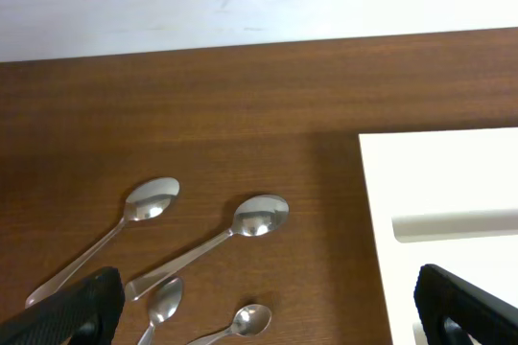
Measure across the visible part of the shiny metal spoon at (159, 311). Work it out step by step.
True size ~ 2.4 cm
Opposite edges: (149, 303), (168, 318)
Apparent size = sqrt((168 - 149)**2 + (318 - 303)**2) = 24 px
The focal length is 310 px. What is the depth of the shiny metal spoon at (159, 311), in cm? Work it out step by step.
Depth = focal length * true size / apparent size = 310 * 2.4 / 24 = 31.0 cm
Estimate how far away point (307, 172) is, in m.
0.362
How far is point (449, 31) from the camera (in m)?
0.449
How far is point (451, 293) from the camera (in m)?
0.078
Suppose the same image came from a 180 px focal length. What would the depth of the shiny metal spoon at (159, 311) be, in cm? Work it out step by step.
Depth = focal length * true size / apparent size = 180 * 2.4 / 24 = 18.0 cm
